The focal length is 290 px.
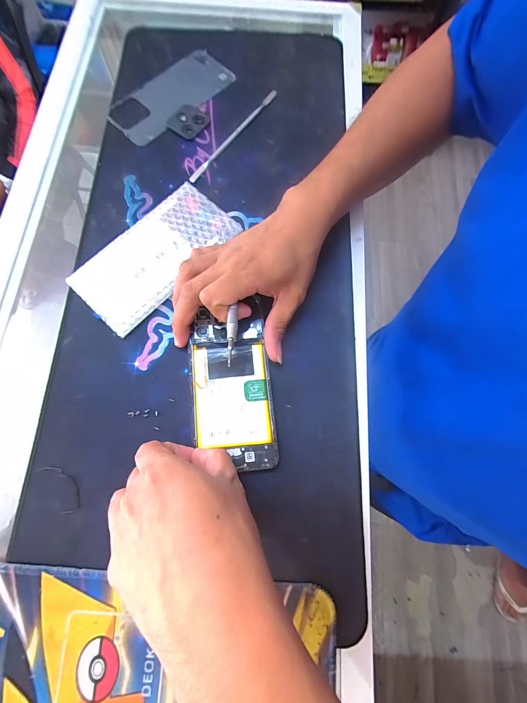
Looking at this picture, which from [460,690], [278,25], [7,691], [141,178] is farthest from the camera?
[460,690]

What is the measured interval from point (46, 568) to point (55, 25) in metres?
1.346

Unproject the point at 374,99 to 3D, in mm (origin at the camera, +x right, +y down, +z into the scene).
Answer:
(111, -253, 300)

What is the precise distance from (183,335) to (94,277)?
0.115 meters

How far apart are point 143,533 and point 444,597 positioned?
5.040 feet

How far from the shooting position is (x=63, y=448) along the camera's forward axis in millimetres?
254

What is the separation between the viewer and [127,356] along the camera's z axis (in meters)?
0.280

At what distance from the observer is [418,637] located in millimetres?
1088

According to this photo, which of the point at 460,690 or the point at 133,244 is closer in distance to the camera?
the point at 133,244

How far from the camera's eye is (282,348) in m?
0.285

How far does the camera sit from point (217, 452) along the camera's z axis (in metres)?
0.222

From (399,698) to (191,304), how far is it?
160.4cm

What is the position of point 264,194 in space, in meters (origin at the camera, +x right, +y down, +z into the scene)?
(0.000, -0.181, 0.340)

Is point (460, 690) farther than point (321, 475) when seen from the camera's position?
Yes

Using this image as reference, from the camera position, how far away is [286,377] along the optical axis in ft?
0.925

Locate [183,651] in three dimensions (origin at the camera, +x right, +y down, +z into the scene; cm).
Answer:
(-3.5, 12.9, 12.3)

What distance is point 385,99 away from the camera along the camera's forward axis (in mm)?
292

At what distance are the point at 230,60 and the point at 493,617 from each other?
183.9cm

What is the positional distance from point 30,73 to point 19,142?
163mm

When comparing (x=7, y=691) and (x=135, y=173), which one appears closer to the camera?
(x=7, y=691)

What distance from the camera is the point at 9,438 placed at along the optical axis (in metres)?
1.166

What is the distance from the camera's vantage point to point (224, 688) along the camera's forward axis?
11.3 cm

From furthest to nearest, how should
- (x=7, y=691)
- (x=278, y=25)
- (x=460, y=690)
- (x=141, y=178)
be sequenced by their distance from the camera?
(x=460, y=690) > (x=278, y=25) > (x=141, y=178) > (x=7, y=691)
